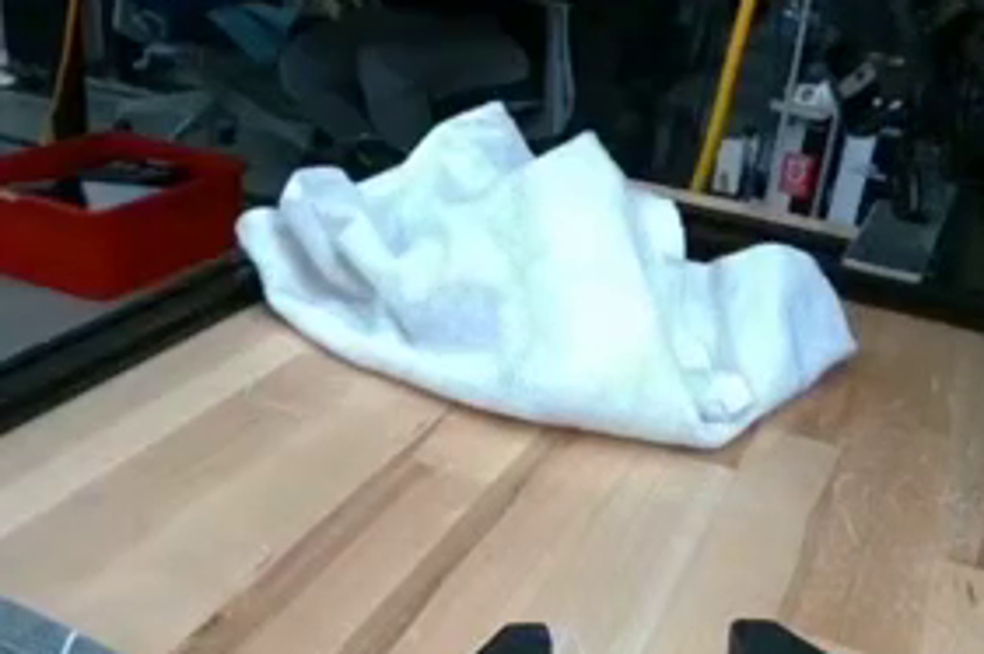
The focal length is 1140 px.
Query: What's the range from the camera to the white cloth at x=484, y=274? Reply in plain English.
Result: The depth of the white cloth at x=484, y=274 is 55.8 centimetres.
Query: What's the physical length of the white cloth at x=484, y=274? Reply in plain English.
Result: The maximum extent of the white cloth at x=484, y=274 is roughly 29.7 centimetres.
